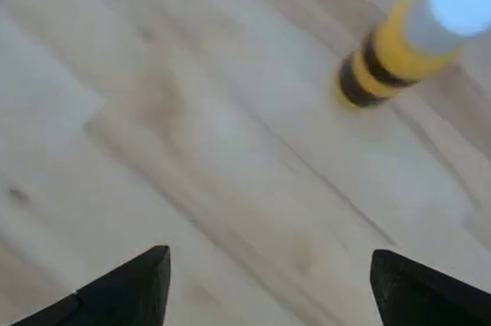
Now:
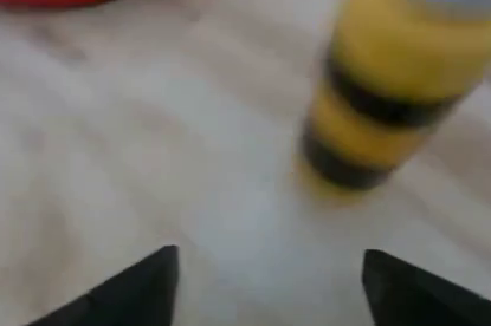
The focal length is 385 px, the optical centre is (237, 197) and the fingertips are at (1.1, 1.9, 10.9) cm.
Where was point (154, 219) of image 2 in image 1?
[240, 101]
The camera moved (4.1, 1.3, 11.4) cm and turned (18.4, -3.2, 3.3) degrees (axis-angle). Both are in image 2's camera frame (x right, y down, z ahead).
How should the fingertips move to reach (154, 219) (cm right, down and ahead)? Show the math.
Match in image 1: (240, 101)
Lens distortion: small
Corrected for the turn = (240, 101) rotated by (-18.4, 3.2, -3.3) degrees = (259, 226)
Parallax in x = 259 - 154 = 105 px
Pixels from centre = 259 - 237 = 22 px
Depth = (focal length * move right - pixels from centre * move ahead) / parallax = (385 * 4.1 - 22 * 11.4) / 105 = (1578.5 - 250.8) / 105 = 1327.7 / 105 = 12.6 cm
Right of the camera = (x - centre x) * depth / focal length = (154 - 237) * 12.6 / 385 = -2.7 cm
Down from the camera = (y - centre y) * depth / focal length = (219 - 197) * 12.6 / 385 = 0.7 cm
Offset = (right, down, depth) - fingertips = (-2.7, 0.7, 12.6) - (1.1, 1.9, 10.9) = (-3.8, -1.2, 1.7) cm
If I closed now, would that point be between the fingertips? no
